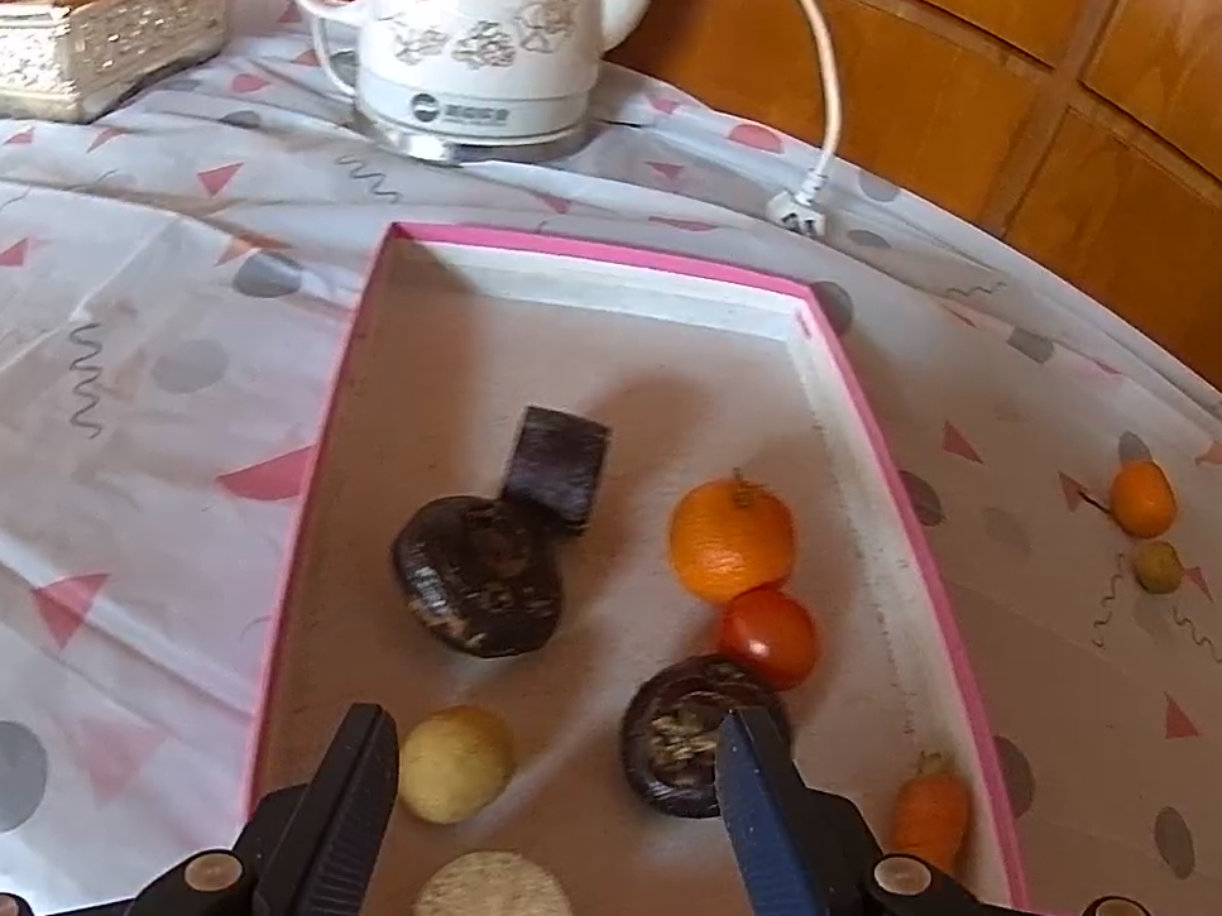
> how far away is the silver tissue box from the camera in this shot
around 35.5 centimeters
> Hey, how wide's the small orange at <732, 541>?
around 3.7 centimeters
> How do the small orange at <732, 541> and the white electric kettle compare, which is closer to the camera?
the small orange
